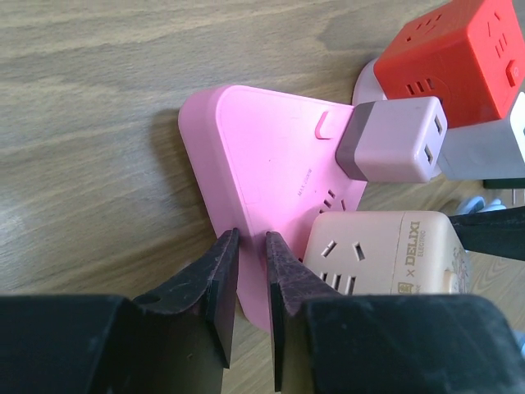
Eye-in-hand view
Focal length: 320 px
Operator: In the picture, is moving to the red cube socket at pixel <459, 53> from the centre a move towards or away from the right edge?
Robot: towards
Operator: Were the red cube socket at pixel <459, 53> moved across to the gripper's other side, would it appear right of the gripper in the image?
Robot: no
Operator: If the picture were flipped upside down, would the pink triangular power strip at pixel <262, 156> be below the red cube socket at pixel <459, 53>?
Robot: no
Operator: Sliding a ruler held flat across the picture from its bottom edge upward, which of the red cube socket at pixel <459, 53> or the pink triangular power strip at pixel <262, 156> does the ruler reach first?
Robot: the pink triangular power strip
